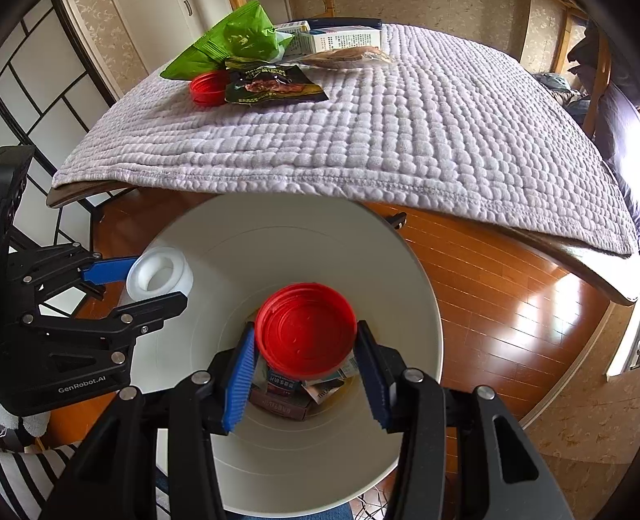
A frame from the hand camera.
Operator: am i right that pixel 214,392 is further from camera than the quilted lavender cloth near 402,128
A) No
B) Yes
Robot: A
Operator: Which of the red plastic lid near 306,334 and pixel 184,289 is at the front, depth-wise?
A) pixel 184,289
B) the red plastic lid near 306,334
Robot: B
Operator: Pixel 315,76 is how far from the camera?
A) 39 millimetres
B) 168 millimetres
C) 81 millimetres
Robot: B
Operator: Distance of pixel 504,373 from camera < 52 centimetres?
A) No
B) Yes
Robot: A
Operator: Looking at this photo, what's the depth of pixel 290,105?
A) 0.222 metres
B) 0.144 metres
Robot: B
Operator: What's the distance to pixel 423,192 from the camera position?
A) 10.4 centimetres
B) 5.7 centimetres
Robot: A
